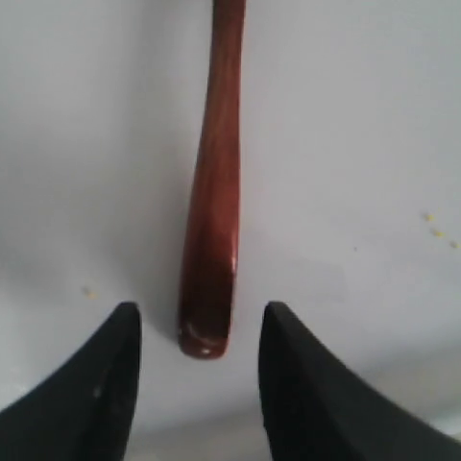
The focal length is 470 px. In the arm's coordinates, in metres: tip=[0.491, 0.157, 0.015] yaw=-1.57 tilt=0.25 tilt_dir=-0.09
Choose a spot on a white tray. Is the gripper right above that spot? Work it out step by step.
White tray: at (380, 144)
Where the gripper would land: (202, 328)
Offset right in the picture ≈ 0.050 m
Offset up in the picture ≈ 0.049 m
Picture right, in the arm's axes = (cos(yaw), sin(yaw)) = (cos(-1.57), sin(-1.57)) = (0.001, -1.000)
Picture up, in the arm's axes = (-sin(yaw), cos(yaw)) = (1.000, 0.001)
Move = offset right · picture right + offset up · picture up = 0.050 · (0.001, -1.000) + 0.049 · (1.000, 0.001) = (0.049, -0.050) m
Goal = tip + move = (0.491, 0.157) + (0.049, -0.050) = (0.540, 0.107) m
Distance to move = √(0.049² + (-0.050)²) = 0.070 m
Lined up (within 0.02 m)? 0.070 ≥ 0.02, so no
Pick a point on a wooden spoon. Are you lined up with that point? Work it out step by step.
Wooden spoon: at (216, 221)
Where the gripper would land: (202, 328)
Offset right in the picture ≈ 0.003 m
Offset up in the picture ≈ 0.028 m
Picture right, in the arm's axes = (cos(yaw), sin(yaw)) = (cos(-1.57), sin(-1.57)) = (0.001, -1.000)
Picture up, in the arm's axes = (-sin(yaw), cos(yaw)) = (1.000, 0.001)
Move = offset right · picture right + offset up · picture up = 0.003 · (0.001, -1.000) + 0.028 · (1.000, 0.001) = (0.028, -0.003) m
Goal = tip + move = (0.491, 0.157) + (0.028, -0.003) = (0.519, 0.154) m
Distance to move = √(0.028² + (-0.003)²) = 0.028 m
Lined up (within 0.02 m)? 0.028 ≥ 0.02, so no
